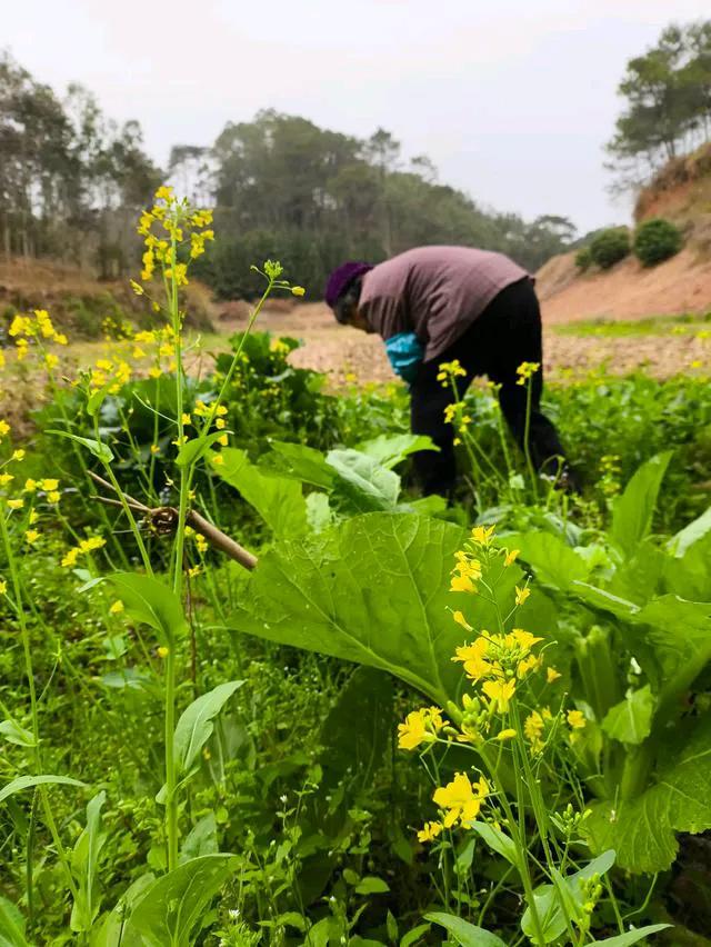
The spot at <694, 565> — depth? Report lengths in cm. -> I'd say 127.9 centimetres.
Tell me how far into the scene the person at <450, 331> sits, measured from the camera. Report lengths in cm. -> Depth: 266.1 centimetres.
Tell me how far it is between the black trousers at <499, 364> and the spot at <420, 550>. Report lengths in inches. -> About 66.3 inches apart.
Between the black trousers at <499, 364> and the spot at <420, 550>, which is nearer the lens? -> The spot at <420, 550> is closest.
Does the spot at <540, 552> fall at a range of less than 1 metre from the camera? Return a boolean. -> False
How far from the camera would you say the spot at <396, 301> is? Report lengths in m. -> The depth is 2.837 metres.
